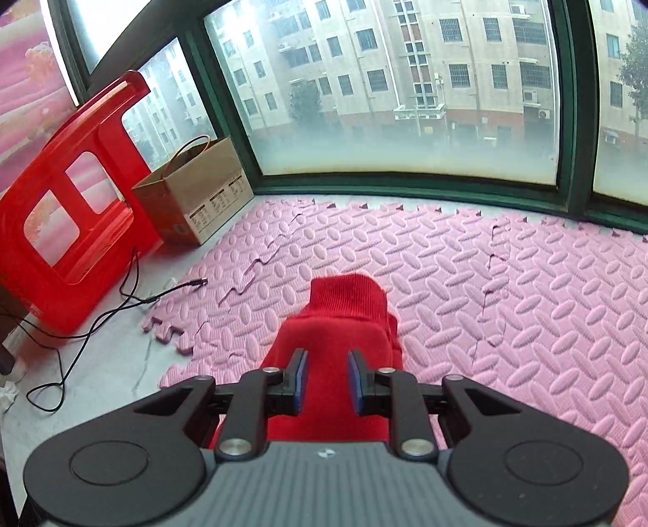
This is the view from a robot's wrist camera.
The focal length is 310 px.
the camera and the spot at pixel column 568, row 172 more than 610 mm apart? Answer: No
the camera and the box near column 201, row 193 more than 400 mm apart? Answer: Yes
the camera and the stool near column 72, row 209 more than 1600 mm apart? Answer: No
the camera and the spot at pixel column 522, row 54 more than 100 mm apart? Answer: Yes
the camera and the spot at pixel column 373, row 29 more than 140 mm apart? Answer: Yes
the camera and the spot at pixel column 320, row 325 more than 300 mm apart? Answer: No
